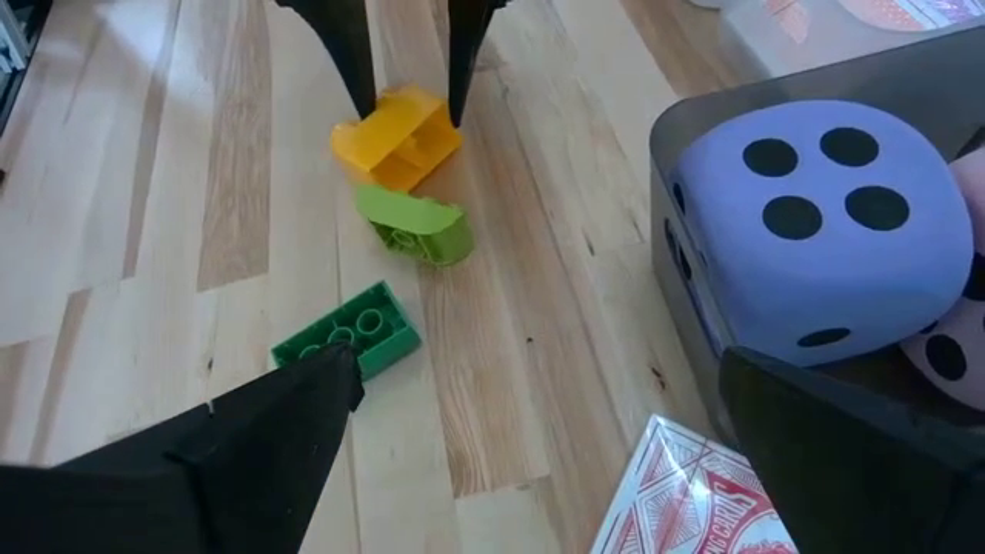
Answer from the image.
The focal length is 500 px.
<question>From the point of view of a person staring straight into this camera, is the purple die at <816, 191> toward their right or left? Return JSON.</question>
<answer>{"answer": "left"}</answer>
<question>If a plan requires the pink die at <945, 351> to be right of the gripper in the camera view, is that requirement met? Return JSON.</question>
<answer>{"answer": "yes"}</answer>
